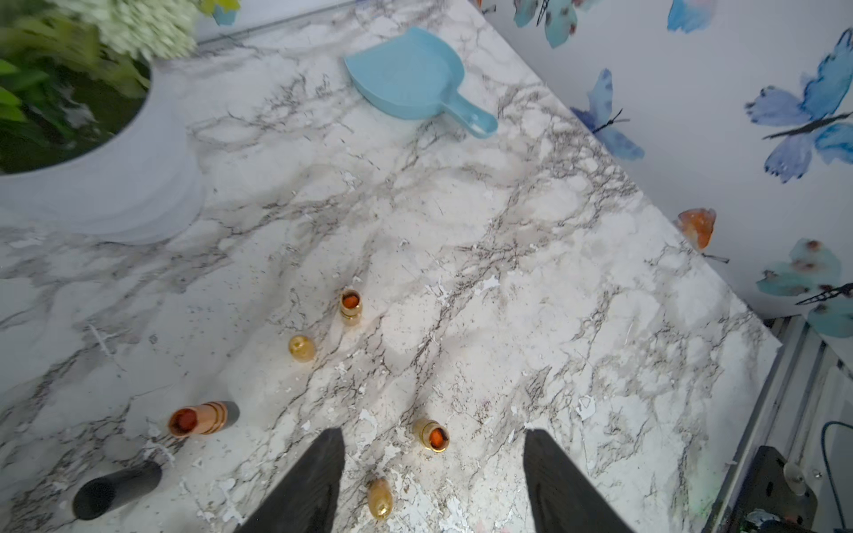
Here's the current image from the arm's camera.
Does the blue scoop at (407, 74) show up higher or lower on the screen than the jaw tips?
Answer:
Higher
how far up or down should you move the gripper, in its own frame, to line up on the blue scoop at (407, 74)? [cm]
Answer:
Up 12.5 cm
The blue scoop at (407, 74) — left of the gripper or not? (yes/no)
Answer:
Yes
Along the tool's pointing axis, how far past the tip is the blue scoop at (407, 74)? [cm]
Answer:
About 37.9 cm
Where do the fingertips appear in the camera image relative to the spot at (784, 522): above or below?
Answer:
Above
